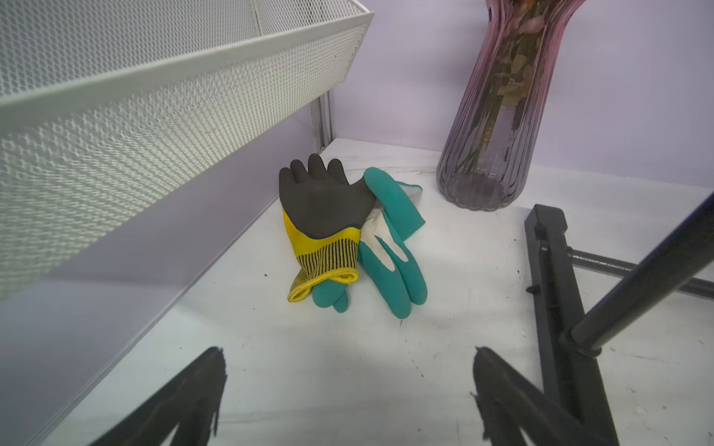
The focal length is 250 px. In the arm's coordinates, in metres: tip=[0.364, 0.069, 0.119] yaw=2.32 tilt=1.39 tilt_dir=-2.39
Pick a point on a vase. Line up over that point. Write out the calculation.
Vase: pixel (482, 171)
Spot straight below the gripper: (358, 444)
Error right in the image ≈ 0.147 m
Error up in the image ≈ 0.209 m
Image right, in the arm's axes = (cos(yaw), sin(yaw)) = (cos(2.32), sin(2.32)) = (-0.681, 0.732)
Image up, in the arm's axes = (-sin(yaw), cos(yaw)) = (-0.732, -0.681)
Move = error right × image right + error up × image up = 0.147 × (-0.681, 0.732) + 0.209 × (-0.732, -0.681) = (-0.253, -0.035) m
Goal = tip + move = (0.364, 0.069) + (-0.253, -0.035) = (0.111, 0.034) m
Length of the move = √((-0.253)² + (-0.035)²) = 0.255 m
Lined up to begin with (within 0.02 m)? 0.255 ≥ 0.02, so no
